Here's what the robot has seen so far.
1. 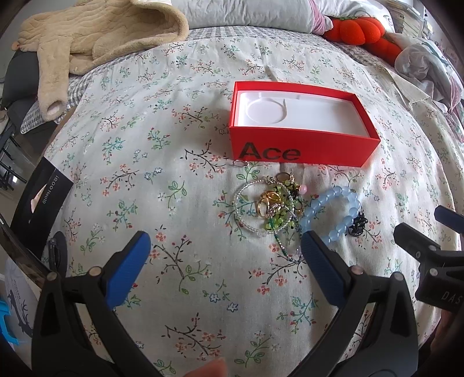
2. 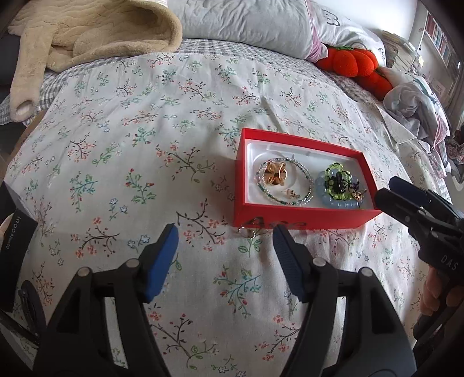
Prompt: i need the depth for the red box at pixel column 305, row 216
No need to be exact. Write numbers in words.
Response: Six inches

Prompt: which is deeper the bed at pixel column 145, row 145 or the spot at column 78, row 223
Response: The bed at pixel column 145, row 145

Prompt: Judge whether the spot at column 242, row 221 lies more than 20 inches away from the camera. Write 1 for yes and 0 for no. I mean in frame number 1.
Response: 0

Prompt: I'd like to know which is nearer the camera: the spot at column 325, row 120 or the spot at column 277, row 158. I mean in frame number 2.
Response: The spot at column 277, row 158

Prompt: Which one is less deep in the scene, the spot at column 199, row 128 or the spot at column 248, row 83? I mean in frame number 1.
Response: The spot at column 248, row 83

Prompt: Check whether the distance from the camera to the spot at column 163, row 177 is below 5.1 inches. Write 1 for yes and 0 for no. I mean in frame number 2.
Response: 0

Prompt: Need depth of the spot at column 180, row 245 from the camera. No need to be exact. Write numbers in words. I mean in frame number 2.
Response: Six inches

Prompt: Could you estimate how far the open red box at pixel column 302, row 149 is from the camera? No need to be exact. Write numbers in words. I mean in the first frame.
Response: Seven inches

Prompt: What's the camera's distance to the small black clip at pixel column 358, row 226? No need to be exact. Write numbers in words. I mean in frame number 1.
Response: Six inches

